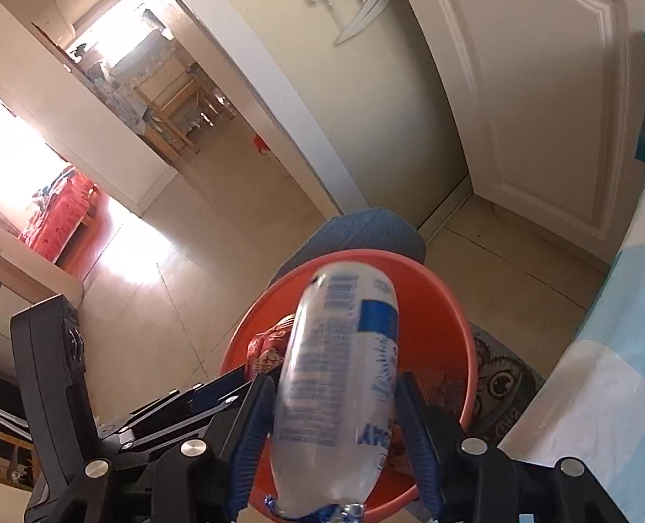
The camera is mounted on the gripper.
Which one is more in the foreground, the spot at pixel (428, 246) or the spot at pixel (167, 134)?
the spot at pixel (428, 246)

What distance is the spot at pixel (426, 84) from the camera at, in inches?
~24.9 inches

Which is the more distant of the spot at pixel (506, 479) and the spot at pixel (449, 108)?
the spot at pixel (449, 108)

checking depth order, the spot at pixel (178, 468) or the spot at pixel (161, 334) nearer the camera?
the spot at pixel (178, 468)

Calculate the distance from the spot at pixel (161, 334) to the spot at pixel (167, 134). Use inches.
~64.2 inches

